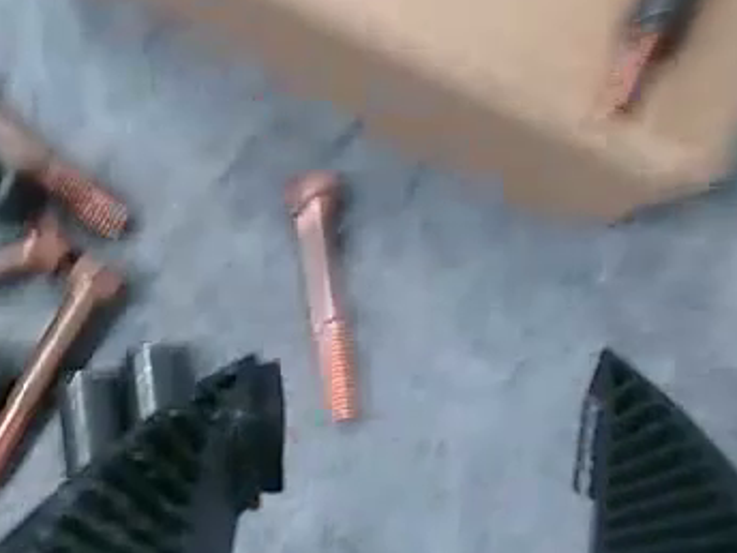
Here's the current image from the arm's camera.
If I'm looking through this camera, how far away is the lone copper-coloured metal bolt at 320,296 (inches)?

I'd estimate 10.9 inches.

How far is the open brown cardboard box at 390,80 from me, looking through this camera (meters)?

The open brown cardboard box at 390,80 sits about 0.252 meters away.

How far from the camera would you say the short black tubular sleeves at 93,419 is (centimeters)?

Close to 26.1 centimeters.

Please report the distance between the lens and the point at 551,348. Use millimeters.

289 millimeters.

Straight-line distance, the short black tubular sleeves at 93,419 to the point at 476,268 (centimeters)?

Around 11.7 centimeters, point to point.

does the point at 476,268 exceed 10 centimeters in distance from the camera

yep

